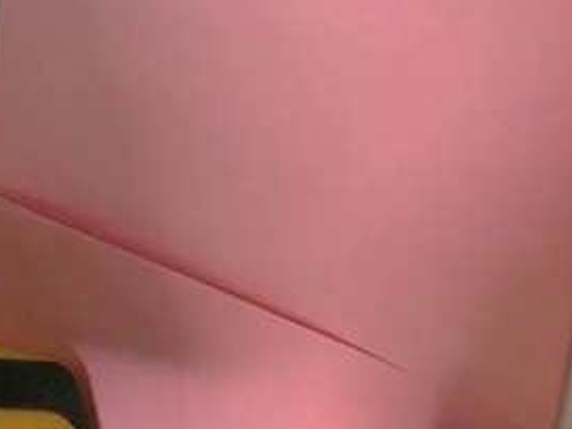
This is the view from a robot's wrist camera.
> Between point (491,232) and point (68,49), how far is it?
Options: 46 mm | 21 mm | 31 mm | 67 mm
67 mm
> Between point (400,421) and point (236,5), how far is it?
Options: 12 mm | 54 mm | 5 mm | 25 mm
54 mm
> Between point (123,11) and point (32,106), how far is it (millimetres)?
23 mm.
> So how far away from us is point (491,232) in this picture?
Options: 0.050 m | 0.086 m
0.086 m
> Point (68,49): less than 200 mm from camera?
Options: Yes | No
Yes
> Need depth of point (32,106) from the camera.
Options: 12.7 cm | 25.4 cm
12.7 cm
